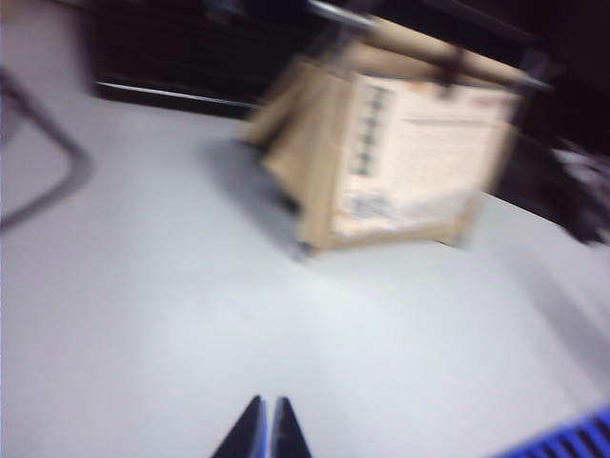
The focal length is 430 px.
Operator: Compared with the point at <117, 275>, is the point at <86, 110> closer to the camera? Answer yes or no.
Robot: No.
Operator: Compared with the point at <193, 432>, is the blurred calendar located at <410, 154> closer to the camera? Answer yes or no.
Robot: No.
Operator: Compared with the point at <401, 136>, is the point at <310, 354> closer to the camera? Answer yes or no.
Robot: Yes.
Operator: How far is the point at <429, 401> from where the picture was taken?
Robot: 27.2cm.
